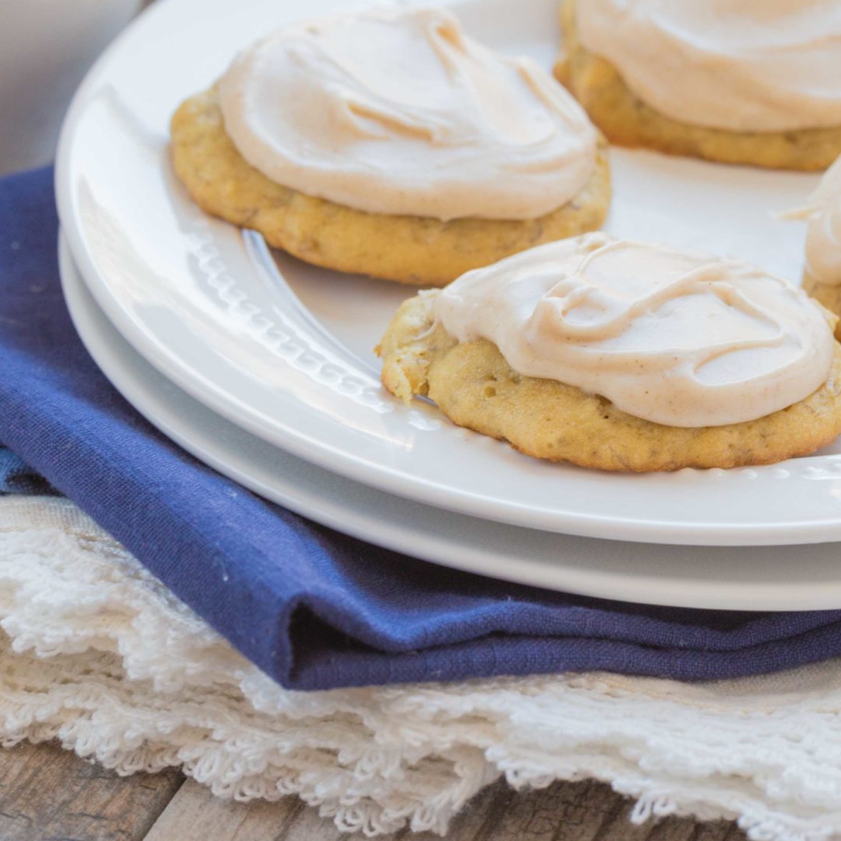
[request] Estimate the actual length of the golden brown cookie base at <589, 415>.
[reply] About 2.6 inches.
[request] camera to the frosted cookie at <627, 360> distance pls
[reply] Looks like 16.4 inches.
[request] Tell me the distance from the viewpoint to the golden brown cookie base at <589, 415>.
[reply] About 16.5 inches.
